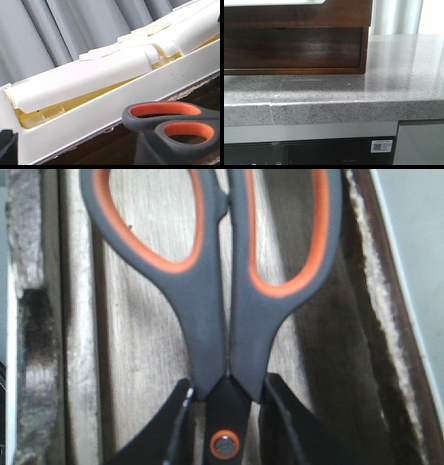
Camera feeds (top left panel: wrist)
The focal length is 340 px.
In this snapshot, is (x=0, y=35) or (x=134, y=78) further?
(x=0, y=35)

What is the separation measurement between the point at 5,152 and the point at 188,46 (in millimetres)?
269

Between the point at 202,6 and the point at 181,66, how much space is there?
88 mm

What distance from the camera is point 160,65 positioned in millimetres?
332

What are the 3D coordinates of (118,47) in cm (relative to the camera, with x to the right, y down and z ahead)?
(0.9, -3.8, 37.4)

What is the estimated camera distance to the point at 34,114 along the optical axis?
12.06 inches

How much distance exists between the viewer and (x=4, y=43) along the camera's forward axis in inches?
31.92

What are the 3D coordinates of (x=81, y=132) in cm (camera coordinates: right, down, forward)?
(-2.6, 4.4, 31.0)

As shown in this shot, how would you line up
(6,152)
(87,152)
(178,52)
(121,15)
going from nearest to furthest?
(6,152) < (87,152) < (178,52) < (121,15)

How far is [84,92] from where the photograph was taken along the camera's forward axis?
31.5cm

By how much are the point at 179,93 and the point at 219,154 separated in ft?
0.361

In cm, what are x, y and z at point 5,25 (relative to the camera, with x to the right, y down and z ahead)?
(-24.9, -13.6, 79.8)

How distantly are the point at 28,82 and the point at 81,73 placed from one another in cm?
4.9

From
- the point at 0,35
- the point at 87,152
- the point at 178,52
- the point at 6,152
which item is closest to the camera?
the point at 6,152

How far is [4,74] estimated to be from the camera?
82.7cm

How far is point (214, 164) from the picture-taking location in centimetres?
22.0

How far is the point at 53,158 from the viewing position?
0.297 metres

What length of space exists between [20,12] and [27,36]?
5.7 centimetres

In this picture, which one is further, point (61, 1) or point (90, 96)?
point (61, 1)

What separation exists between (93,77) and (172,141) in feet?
0.389

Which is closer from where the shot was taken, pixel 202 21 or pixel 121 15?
pixel 202 21

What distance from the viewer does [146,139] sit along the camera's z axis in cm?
10.6

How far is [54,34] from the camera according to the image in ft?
2.680
